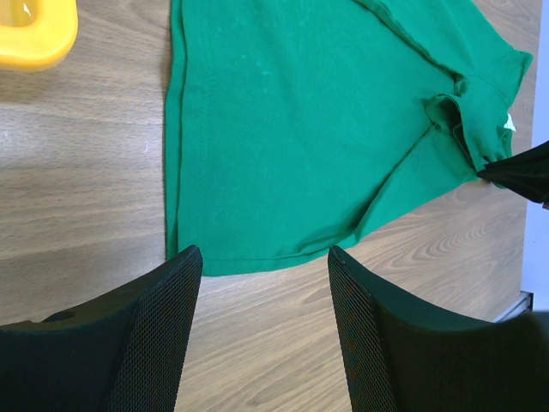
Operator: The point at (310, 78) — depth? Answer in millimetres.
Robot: 281 millimetres
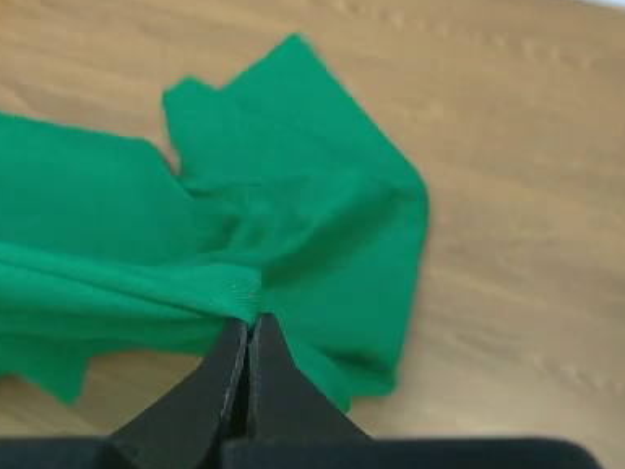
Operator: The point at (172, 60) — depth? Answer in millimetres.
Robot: 555 millimetres
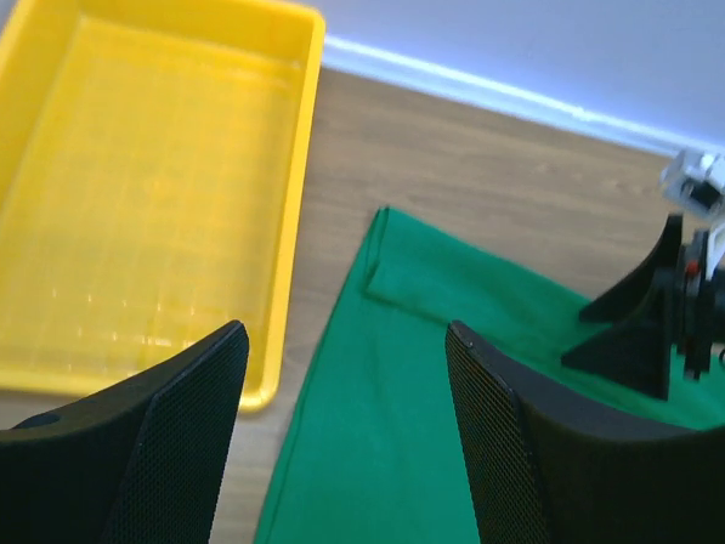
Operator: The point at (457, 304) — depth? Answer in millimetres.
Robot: 441 millimetres
